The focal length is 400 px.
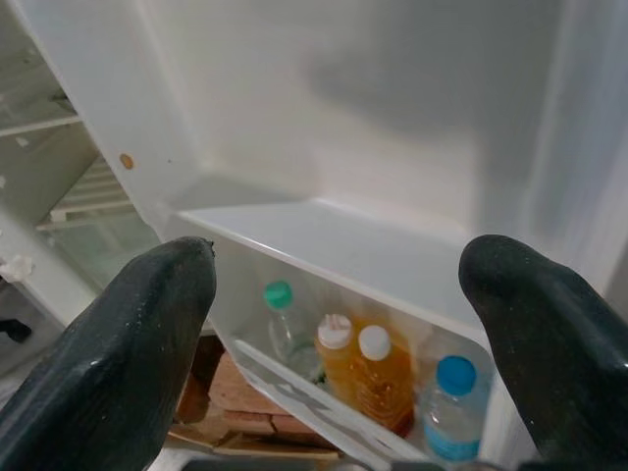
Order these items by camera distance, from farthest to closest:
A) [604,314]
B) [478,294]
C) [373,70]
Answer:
[373,70] → [478,294] → [604,314]

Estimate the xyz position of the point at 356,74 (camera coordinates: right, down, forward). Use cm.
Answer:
(2.4, -9.9, 24.3)

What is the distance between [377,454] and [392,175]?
13.80 inches

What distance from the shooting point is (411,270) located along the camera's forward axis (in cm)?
25.8

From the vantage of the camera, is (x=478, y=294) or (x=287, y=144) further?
(x=287, y=144)

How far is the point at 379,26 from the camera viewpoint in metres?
0.215

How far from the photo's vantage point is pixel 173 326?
0.074 m

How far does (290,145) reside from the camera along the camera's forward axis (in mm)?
315

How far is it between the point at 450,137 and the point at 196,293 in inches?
7.54

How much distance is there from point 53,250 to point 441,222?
73.1 cm

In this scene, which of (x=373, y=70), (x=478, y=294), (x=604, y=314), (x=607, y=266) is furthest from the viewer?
(x=373, y=70)

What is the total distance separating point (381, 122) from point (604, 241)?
5.82 inches

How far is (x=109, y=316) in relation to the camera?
63 mm

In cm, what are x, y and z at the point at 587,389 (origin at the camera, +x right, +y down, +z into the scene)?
(4.1, 2.3, 6.1)

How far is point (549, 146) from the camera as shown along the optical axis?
0.189 metres

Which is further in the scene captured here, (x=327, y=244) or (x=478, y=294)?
(x=327, y=244)

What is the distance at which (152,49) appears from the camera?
1.054ft

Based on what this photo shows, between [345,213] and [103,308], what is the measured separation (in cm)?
25.3

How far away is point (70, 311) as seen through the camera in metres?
0.761

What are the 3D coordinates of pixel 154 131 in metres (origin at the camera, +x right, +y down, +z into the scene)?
(-0.143, -0.092, 0.353)

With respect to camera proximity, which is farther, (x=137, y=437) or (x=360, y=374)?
(x=360, y=374)

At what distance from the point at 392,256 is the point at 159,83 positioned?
0.244m

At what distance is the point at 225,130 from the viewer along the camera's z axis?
1.149 feet
